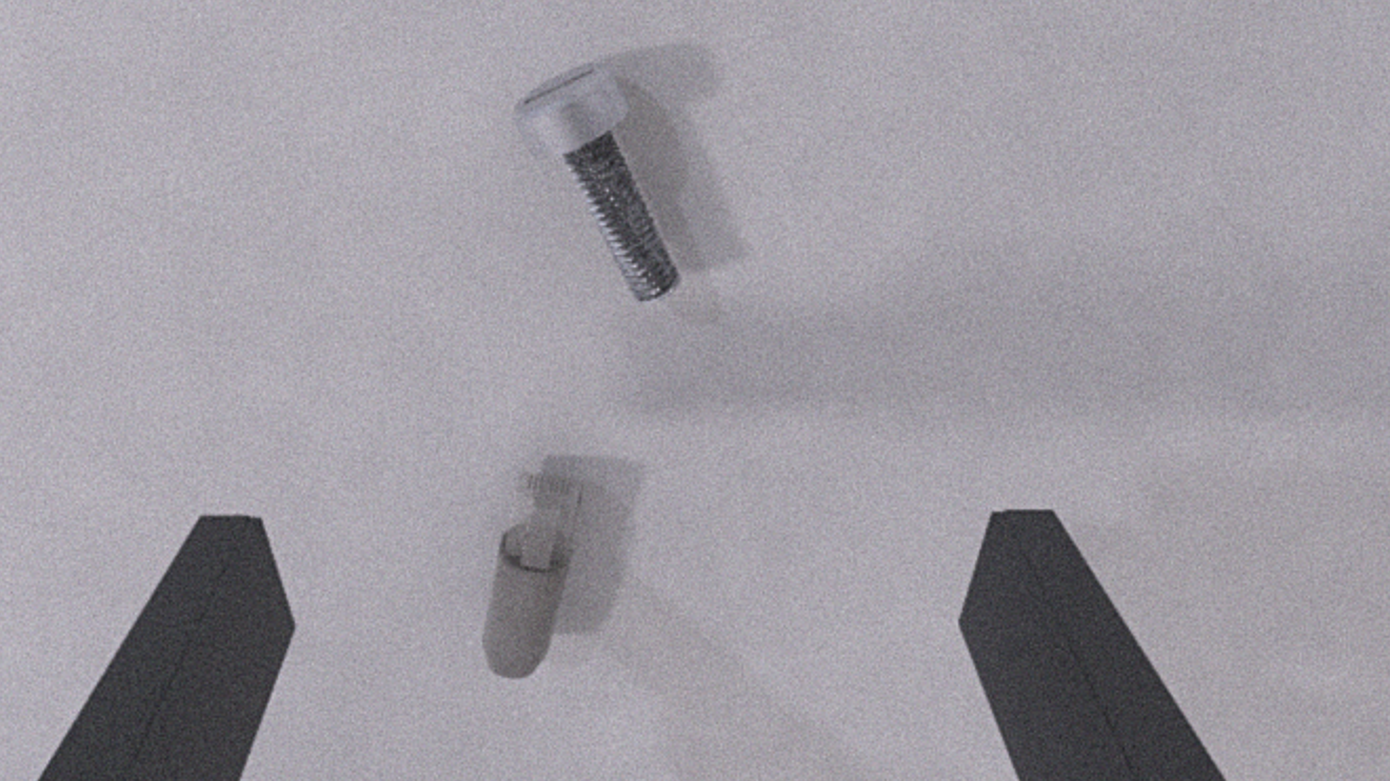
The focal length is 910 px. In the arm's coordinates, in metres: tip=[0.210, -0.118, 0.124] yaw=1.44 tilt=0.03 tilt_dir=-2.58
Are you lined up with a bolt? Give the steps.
Bolt: pixel (599, 167)
Spot straight below the gripper: (628, 384)
Offset right in the picture ≈ -0.004 m
Offset up in the picture ≈ 0.043 m
Picture right, in the arm's axes = (cos(yaw), sin(yaw)) = (cos(1.44), sin(1.44)) = (0.130, 0.991)
Picture up, in the arm's axes = (-sin(yaw), cos(yaw)) = (-0.991, 0.130)
Move = offset right · picture right + offset up · picture up = -0.004 · (0.130, 0.991) + 0.043 · (-0.991, 0.130) = (-0.043, 0.002) m
New position = tip + move = (0.210, -0.118) + (-0.043, 0.002) = (0.167, -0.116) m
Length of the move = √((-0.043)² + 0.002²) = 0.043 m
Lined up (within 0.02 m)? 0.043 ≥ 0.02, so no
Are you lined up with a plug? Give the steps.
Plug: pixel (531, 573)
Spot straight below the gripper: (628, 384)
Offset right in the picture ≈ -0.018 m
Offset up in the picture ≈ -0.033 m
Picture right, in the arm's axes = (cos(yaw), sin(yaw)) = (cos(1.44), sin(1.44)) = (0.130, 0.991)
Picture up, in the arm's axes = (-sin(yaw), cos(yaw)) = (-0.991, 0.130)
Move = offset right · picture right + offset up · picture up = -0.018 · (0.130, 0.991) + (-0.033) · (-0.991, 0.130) = (0.030, -0.022) m
New position = tip + move = (0.210, -0.118) + (0.030, -0.022) = (0.240, -0.140) m
Length of the move = √(0.030² + (-0.022)²) = 0.037 m
Lined up (within 0.02 m)? 0.037 ≥ 0.02, so no
